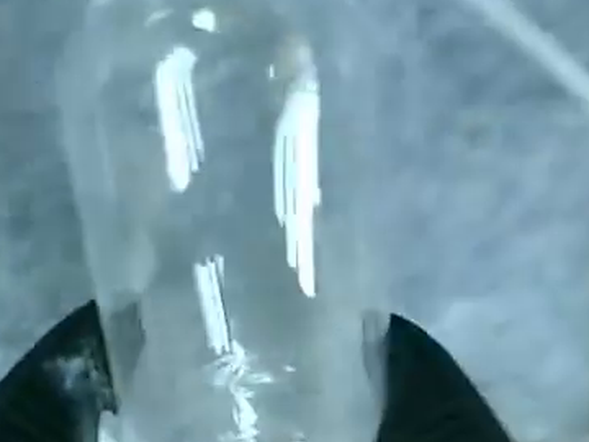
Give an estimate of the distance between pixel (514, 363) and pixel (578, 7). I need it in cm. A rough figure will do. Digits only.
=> 6
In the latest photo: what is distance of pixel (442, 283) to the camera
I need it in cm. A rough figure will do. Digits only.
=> 13
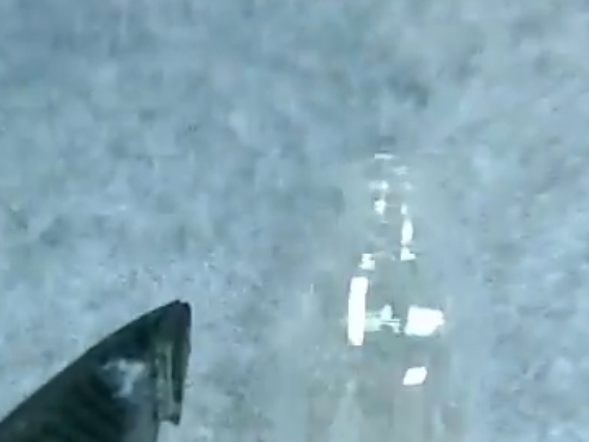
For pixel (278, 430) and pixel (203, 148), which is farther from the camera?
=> pixel (278, 430)
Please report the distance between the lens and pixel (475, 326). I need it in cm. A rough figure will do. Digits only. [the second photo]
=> 17
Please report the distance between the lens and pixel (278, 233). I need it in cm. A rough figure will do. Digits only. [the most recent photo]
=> 16
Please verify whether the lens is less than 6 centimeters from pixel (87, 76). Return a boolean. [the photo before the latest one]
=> false
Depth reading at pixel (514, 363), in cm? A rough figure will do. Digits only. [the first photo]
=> 13
